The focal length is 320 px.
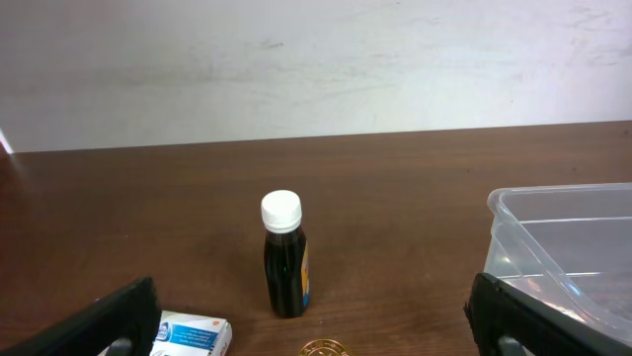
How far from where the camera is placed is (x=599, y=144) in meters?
0.56

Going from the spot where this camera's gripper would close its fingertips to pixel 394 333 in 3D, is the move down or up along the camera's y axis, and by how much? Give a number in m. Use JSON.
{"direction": "down", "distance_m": 0.096}

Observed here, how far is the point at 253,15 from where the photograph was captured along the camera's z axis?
0.51 m

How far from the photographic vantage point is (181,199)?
45.2 cm

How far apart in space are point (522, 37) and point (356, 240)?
19.25 inches

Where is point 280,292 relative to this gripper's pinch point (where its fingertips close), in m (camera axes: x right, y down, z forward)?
(-0.029, 0.060, 0.170)

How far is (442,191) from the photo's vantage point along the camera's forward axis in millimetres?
447

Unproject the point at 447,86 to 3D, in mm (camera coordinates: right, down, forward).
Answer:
(243, -171, 593)

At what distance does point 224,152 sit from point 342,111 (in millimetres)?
229

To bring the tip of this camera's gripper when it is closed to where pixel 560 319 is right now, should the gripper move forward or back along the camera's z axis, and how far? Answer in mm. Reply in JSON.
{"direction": "back", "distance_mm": 30}

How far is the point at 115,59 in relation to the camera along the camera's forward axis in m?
0.53

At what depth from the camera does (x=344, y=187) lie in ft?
1.52

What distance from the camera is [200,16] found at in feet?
1.66

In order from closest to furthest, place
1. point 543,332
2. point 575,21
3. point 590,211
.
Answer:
point 543,332 → point 590,211 → point 575,21

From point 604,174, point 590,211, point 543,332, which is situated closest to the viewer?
point 543,332

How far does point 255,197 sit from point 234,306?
0.18 m

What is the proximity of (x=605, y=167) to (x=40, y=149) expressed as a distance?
38.32 inches

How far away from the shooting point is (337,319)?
280 mm

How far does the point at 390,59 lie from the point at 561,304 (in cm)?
47.2

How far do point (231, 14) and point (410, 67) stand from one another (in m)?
0.32

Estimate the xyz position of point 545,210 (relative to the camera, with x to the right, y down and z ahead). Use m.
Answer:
(0.196, 0.027, 0.272)

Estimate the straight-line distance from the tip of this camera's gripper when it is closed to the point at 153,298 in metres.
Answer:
0.05

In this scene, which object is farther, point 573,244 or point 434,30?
point 434,30

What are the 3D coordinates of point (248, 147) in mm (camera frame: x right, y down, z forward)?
(-126, -56, 588)

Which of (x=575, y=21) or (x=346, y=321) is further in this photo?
(x=575, y=21)

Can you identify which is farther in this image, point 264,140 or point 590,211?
point 264,140

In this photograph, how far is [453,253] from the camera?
1.129ft
